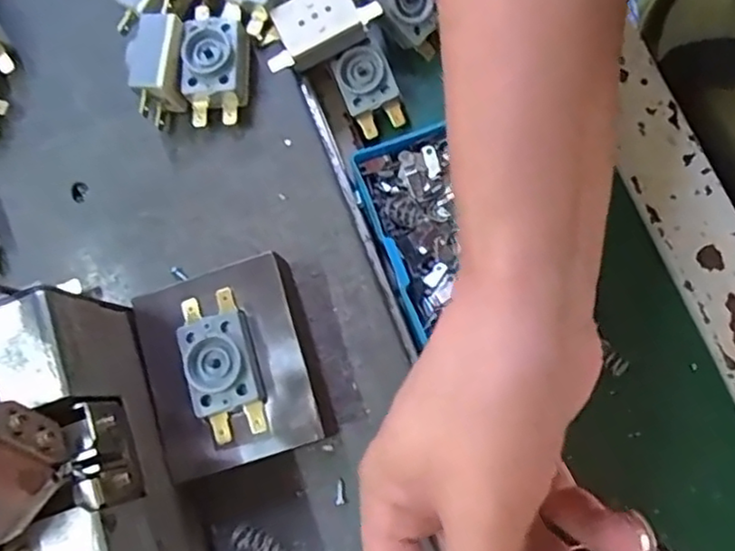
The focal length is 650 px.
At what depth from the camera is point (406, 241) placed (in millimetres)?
316

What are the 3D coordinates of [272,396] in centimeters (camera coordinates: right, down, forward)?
(-3.9, 4.9, 26.5)

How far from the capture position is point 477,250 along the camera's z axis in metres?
0.208

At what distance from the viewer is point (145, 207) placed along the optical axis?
1.029 ft

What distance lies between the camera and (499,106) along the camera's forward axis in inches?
8.37

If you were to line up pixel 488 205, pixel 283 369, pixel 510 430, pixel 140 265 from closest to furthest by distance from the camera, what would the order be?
1. pixel 510 430
2. pixel 488 205
3. pixel 283 369
4. pixel 140 265

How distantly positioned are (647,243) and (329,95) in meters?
0.175

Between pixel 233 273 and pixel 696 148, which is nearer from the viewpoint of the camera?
pixel 233 273

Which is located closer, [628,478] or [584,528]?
[584,528]

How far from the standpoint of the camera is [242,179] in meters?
0.309

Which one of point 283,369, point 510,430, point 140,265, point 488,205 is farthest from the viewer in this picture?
point 140,265

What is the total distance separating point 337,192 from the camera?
0.998 ft

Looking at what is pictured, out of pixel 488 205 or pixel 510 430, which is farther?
pixel 488 205

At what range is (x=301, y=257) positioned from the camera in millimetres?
299

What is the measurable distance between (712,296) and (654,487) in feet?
0.296

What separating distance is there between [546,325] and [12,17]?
0.316 metres

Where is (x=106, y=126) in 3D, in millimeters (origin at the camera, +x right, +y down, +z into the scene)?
(-130, -74, 325)

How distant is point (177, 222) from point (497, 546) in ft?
0.670

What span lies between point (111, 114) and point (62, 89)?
0.033m

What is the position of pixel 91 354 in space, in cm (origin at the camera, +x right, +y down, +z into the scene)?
(-10.0, 2.9, 23.8)

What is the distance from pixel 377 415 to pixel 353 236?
0.081 meters

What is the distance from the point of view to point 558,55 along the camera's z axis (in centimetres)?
21.7

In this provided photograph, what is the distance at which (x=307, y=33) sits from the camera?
30.8cm
